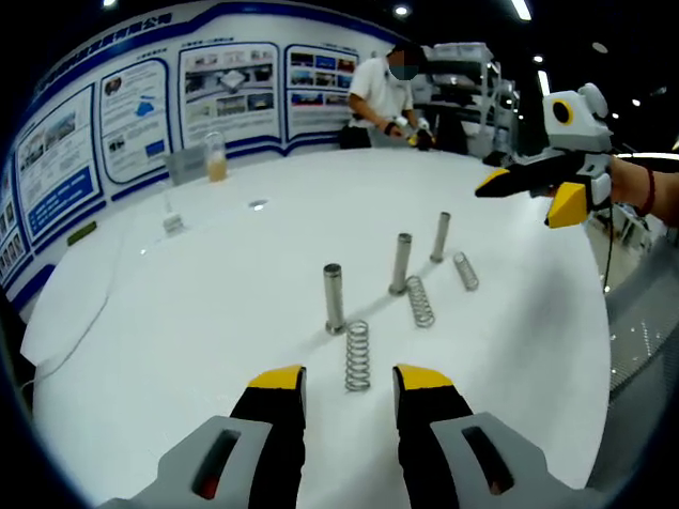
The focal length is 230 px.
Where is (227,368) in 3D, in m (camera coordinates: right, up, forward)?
(-0.083, -0.082, 0.136)

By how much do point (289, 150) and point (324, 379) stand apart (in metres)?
2.379

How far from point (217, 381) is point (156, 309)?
12.7 centimetres

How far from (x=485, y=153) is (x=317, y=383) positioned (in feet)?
7.985

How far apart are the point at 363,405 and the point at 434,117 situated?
3614mm

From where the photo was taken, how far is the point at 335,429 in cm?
10.3

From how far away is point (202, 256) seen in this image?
267 millimetres

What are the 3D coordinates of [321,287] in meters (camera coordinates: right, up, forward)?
(-0.017, -0.031, 0.214)

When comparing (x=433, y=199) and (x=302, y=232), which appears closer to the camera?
(x=302, y=232)

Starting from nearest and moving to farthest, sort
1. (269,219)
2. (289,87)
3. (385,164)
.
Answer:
(269,219) → (385,164) → (289,87)

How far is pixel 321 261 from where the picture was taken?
0.251 m

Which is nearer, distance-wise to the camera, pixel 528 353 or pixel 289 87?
pixel 528 353

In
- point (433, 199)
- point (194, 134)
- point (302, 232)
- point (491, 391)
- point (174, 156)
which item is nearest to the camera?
point (491, 391)

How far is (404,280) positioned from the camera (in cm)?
19.8

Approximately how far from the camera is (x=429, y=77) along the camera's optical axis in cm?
271.9

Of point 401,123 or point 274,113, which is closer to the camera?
point 401,123

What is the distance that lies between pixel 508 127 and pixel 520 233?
3.262 metres

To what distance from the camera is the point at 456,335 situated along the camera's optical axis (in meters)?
0.157

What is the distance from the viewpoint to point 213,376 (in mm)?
128

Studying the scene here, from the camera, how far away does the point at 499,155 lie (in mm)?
1106

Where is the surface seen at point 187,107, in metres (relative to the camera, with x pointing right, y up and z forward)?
(-1.289, 1.247, 1.288)

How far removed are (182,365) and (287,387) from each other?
0.392ft

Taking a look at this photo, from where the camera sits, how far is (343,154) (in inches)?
39.40
